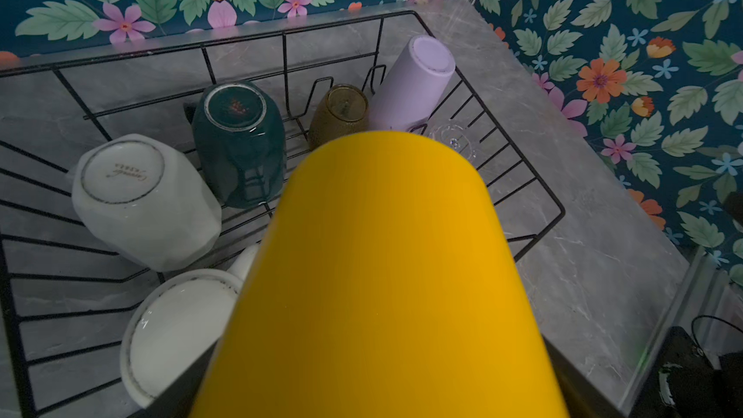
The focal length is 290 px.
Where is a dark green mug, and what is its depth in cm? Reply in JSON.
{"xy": [236, 124], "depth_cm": 23.8}
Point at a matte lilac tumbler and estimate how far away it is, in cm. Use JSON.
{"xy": [405, 101], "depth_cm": 34.8}
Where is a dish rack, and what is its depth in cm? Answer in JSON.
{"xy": [73, 291], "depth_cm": 26.7}
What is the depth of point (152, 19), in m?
0.409
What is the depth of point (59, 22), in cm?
35.3
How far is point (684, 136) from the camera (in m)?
0.545
